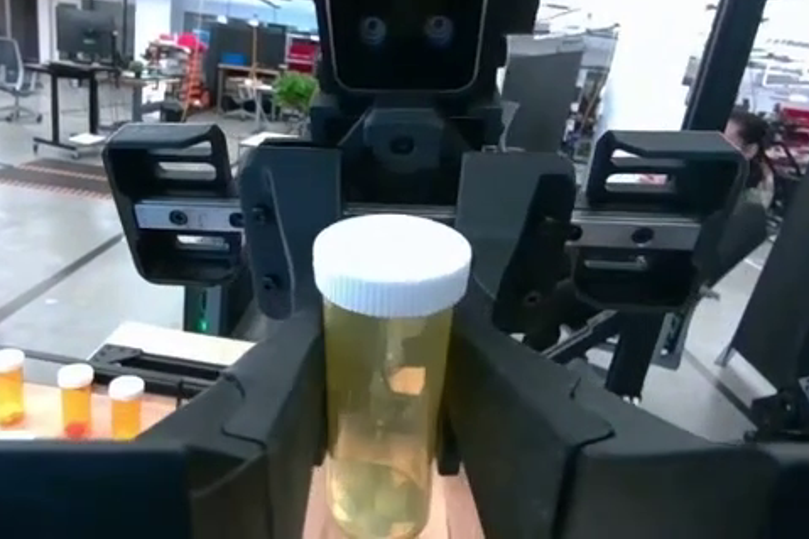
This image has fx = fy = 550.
For a time-of-flight sensor at the lens, would the bottle near <5, 360> or the ribbed white cap near <392, 259> return its echo later? Answer the bottle near <5, 360> or the ribbed white cap near <392, 259>.
=> the bottle
If a vertical line swept across the image from right to left, which would it hit last: the bottle near <5, 360> or the ribbed white cap near <392, 259>?
=> the bottle
If the picture were rotated 270 degrees clockwise, would the ribbed white cap near <392, 259> appear above or below the bottle near <5, 360>?
=> above
